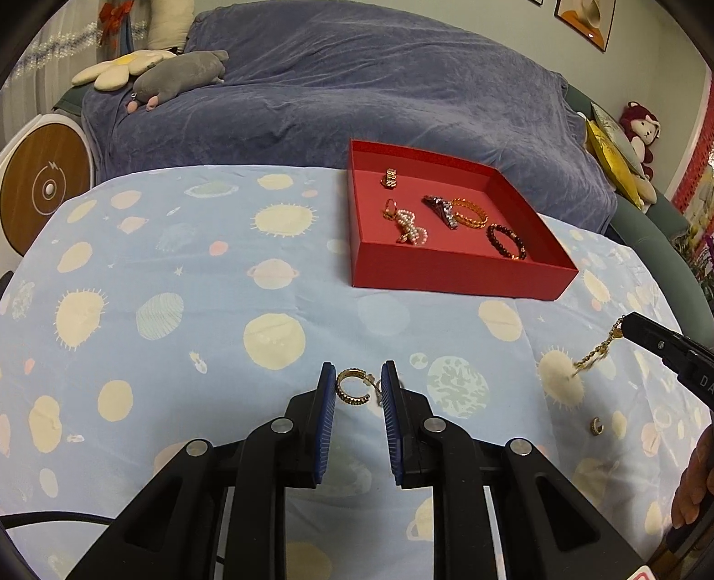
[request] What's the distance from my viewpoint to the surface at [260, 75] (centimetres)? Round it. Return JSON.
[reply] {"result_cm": 88}
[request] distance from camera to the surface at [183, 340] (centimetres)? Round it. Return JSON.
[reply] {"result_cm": 18}
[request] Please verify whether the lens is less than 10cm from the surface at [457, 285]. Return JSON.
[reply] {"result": false}
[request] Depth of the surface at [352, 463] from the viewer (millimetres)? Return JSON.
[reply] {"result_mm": 143}
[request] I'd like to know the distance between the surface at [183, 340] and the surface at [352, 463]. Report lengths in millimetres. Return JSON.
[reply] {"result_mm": 144}
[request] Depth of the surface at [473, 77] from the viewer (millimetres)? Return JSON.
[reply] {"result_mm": 926}
